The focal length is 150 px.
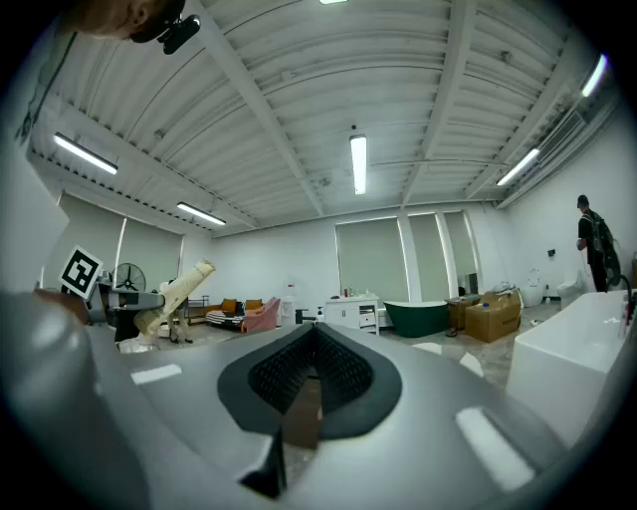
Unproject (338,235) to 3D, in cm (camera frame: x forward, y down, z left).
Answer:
(348.2, -33.7, -55.9)

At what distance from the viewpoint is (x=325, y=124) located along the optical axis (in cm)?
141.0

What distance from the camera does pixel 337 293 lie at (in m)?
3.157

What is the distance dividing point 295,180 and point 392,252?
2.490m

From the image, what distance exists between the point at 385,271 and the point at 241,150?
11.042ft

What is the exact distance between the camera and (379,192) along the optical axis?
9.336 ft

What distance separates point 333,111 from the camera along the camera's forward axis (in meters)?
1.251

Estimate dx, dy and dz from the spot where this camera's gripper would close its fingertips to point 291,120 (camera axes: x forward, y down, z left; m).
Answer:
(1.233, -1.482, 0.256)

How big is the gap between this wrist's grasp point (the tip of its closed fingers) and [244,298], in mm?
4225

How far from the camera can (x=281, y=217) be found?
3647 millimetres

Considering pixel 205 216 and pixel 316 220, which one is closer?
pixel 205 216

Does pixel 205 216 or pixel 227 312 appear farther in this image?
pixel 227 312

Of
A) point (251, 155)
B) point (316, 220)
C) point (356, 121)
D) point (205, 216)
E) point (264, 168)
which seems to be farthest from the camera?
point (316, 220)

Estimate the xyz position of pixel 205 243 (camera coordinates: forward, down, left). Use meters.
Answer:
(4.111, -0.199, 3.437)

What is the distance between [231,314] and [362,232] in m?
3.689

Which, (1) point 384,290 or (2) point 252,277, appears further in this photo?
(2) point 252,277

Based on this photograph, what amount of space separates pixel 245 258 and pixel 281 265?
1149 millimetres

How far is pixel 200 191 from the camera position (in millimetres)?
2219

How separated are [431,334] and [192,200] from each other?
522.6 centimetres

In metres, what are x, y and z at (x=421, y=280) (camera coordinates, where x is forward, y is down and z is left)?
(2.787, 0.652, -2.275)

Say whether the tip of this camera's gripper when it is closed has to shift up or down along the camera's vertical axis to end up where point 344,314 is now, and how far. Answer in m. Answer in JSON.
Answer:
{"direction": "down", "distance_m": 1.104}

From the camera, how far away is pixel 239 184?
91.88 inches

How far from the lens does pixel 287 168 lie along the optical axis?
2113 mm

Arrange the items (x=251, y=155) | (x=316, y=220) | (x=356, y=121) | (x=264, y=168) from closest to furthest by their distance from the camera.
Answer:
(x=356, y=121)
(x=251, y=155)
(x=264, y=168)
(x=316, y=220)

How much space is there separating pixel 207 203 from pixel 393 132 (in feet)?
10.522

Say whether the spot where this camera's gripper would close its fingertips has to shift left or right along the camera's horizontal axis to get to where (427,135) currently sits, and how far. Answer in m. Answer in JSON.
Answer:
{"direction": "right", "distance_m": 1.436}

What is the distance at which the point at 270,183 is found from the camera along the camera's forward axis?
7.917 ft
